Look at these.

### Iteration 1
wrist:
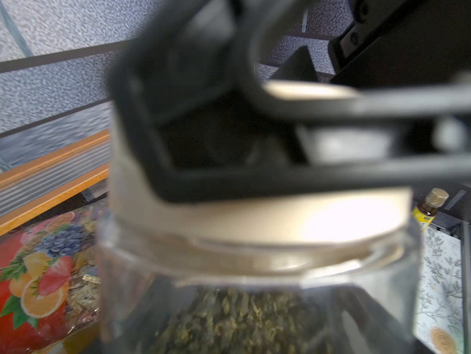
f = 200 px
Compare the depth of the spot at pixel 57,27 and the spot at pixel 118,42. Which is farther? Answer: the spot at pixel 118,42
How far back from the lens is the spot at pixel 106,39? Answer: 403 mm
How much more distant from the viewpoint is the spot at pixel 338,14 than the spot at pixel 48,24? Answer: 120 mm
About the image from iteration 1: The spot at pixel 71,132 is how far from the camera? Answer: 415 mm

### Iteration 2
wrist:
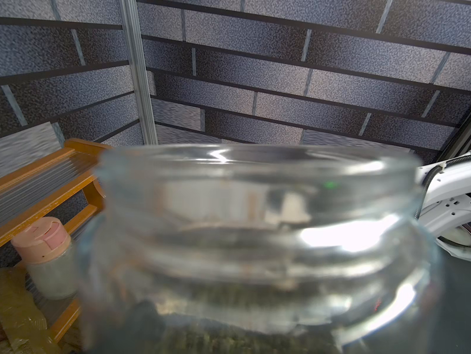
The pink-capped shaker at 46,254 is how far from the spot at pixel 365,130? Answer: 771 mm

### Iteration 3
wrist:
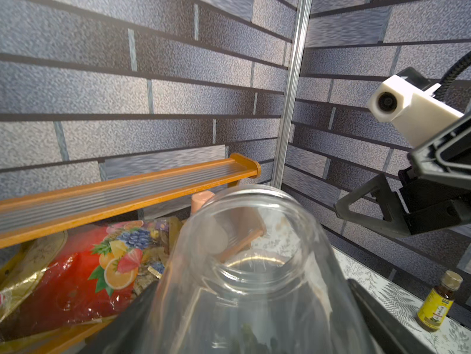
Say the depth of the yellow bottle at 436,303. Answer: 429 mm
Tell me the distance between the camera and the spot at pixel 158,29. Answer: 452 mm
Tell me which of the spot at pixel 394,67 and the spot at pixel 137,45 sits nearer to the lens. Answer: the spot at pixel 137,45
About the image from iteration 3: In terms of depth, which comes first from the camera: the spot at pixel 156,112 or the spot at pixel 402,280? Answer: the spot at pixel 156,112

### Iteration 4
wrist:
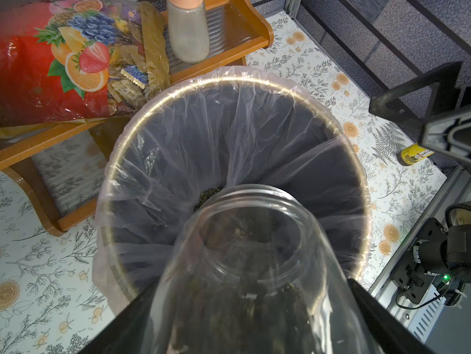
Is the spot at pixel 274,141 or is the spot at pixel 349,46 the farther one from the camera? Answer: the spot at pixel 349,46
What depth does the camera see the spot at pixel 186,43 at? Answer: 323 mm
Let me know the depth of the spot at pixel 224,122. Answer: 247 mm

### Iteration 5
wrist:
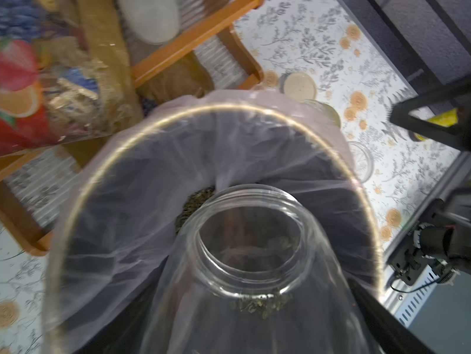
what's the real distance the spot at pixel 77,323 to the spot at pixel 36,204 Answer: 349 mm
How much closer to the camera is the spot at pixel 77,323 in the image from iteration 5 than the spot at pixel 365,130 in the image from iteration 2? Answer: 469 mm
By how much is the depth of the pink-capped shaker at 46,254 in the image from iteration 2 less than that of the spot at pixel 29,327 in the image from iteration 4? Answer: 53 mm

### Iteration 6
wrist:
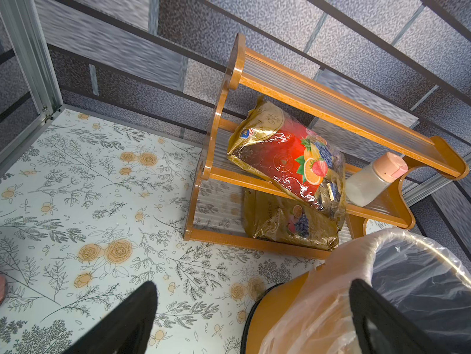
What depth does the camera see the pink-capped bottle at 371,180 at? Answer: 376 mm
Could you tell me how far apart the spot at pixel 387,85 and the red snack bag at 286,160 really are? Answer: 373 mm
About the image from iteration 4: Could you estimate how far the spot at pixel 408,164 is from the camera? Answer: 502 mm
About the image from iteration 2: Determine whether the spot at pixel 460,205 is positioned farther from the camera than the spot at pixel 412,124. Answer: no
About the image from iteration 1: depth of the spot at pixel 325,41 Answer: 508 mm
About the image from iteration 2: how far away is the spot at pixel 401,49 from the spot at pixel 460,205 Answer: 396 mm
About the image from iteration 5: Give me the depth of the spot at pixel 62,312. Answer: 124 mm
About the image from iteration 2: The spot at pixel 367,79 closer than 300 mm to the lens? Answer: no
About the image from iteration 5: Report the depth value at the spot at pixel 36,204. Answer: 373 mm
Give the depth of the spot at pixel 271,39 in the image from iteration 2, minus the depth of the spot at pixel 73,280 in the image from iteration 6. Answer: 227 mm
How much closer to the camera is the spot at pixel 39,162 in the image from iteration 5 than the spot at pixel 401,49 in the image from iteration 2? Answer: 99 mm
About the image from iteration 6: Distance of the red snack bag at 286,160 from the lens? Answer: 335 mm
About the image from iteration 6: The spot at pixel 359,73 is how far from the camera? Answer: 448 mm
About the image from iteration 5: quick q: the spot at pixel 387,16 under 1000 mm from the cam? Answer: yes
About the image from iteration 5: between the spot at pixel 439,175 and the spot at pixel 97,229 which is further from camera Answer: the spot at pixel 439,175
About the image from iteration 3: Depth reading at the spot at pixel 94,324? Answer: 280 mm
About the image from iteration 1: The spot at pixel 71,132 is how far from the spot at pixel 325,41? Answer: 621 mm
